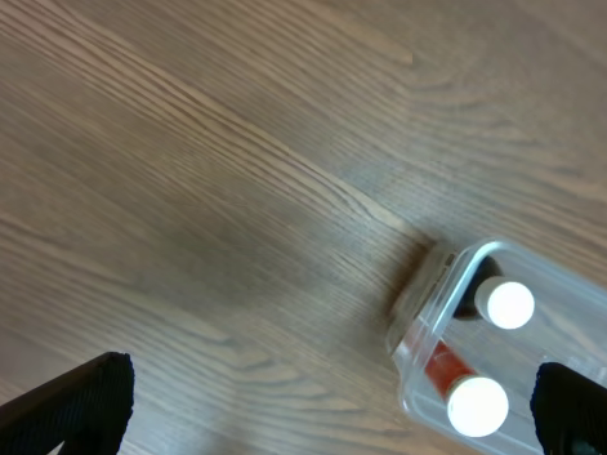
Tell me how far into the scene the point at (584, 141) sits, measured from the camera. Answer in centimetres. Roughly 35.9 centimetres from the viewpoint.
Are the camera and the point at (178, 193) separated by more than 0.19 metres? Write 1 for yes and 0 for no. 1
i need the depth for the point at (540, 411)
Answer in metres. I'd say 0.089 metres.
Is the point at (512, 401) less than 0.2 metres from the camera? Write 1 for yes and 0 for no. 0
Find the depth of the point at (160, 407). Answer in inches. Its depth is about 14.1 inches.
